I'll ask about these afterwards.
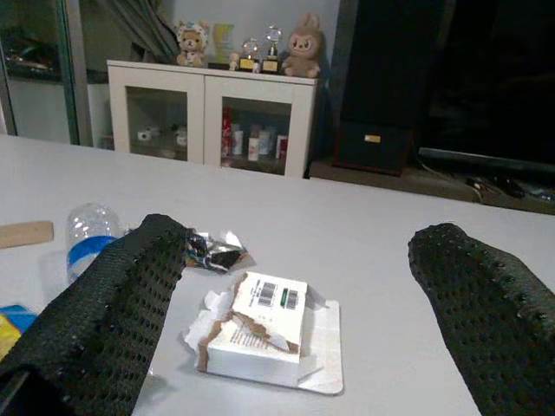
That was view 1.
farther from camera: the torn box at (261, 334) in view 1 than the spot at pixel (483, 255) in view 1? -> Yes
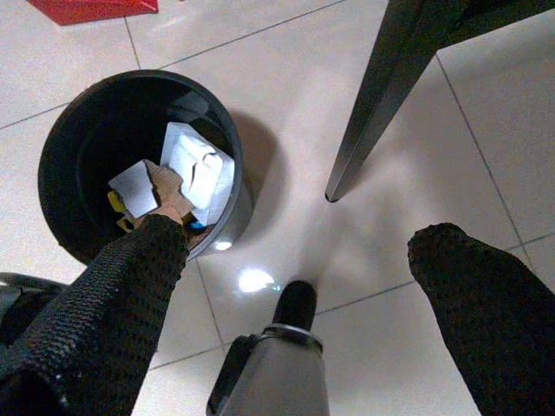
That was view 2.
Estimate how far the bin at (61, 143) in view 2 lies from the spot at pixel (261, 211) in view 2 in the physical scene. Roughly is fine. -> Around 13 inches
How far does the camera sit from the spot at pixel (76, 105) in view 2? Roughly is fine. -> Around 17 inches
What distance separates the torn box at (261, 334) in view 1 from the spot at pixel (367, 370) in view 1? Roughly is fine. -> Around 3 inches
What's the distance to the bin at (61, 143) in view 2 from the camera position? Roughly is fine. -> Around 18 inches
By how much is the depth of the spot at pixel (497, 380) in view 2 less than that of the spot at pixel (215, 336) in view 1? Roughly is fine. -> 7 inches
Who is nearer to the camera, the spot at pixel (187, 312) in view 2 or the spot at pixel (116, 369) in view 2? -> The spot at pixel (116, 369) in view 2
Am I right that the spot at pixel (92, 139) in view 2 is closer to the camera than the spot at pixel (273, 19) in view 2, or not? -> Yes
